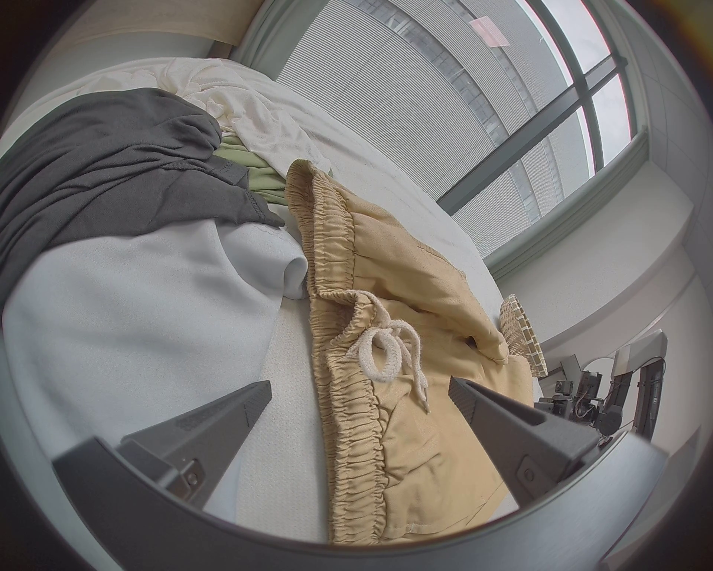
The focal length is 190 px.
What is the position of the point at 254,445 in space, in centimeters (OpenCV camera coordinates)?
(-4.9, 7.6, 6.9)

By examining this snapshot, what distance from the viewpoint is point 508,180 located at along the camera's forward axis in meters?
1.049

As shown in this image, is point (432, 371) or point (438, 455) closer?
point (438, 455)

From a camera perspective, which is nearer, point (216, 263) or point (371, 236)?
point (216, 263)

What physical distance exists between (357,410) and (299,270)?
0.091 metres

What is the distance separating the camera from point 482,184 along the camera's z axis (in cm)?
107.1

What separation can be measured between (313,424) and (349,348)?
0.162 feet

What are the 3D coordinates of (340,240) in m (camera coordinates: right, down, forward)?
(-0.010, -0.031, 0.130)

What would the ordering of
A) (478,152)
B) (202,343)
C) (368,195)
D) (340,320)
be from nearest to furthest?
(202,343) < (340,320) < (368,195) < (478,152)

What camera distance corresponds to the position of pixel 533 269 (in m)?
1.444

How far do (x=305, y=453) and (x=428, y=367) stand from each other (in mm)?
138

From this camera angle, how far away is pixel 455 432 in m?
0.152

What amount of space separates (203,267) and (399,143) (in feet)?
4.125

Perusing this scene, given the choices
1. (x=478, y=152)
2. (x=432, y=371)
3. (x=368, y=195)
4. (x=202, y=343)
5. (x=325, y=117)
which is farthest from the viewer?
(x=478, y=152)

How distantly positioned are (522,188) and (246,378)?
1.829 metres

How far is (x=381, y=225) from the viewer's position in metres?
0.144

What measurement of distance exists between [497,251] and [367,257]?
187.7cm

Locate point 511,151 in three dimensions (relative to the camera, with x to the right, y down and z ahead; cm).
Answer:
(103.0, -88.9, 88.6)

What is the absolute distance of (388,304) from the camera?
0.486 feet

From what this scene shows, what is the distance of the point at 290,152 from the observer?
0.643 feet

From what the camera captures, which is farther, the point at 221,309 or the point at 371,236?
the point at 371,236

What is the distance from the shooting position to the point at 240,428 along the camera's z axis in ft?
0.198

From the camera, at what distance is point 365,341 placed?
0.380ft
